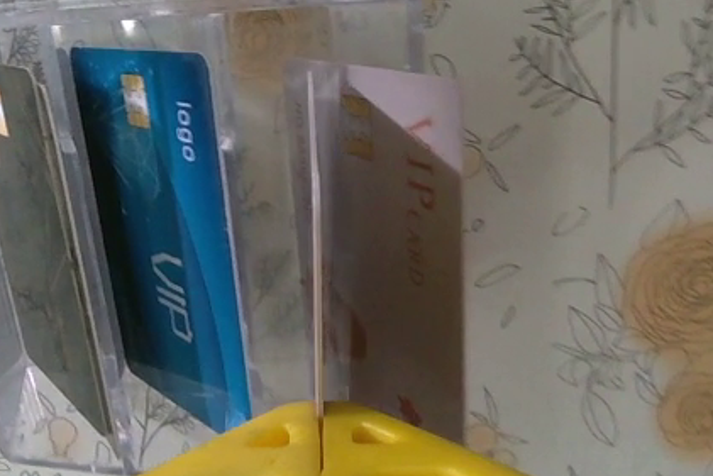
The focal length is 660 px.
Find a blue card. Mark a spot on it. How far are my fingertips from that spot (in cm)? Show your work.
Where the fingertips would meet: pixel (319, 434), depth ≈ 9.3 cm
Blue card: pixel (146, 99), depth ≈ 12.9 cm
Ahead = object depth - fingertip depth = 12.9 - 9.3 = 3.6 cm
Right of the fingertips ≈ -3.3 cm
Down from the fingertips ≈ -5.2 cm
Distance = √(ahead² + right² + down²) = √(3.6² + (-3.3)² + (-5.2)²) = 7.1 cm
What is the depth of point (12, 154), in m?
0.14
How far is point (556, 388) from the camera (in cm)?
19.6
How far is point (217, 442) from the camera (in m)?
0.08
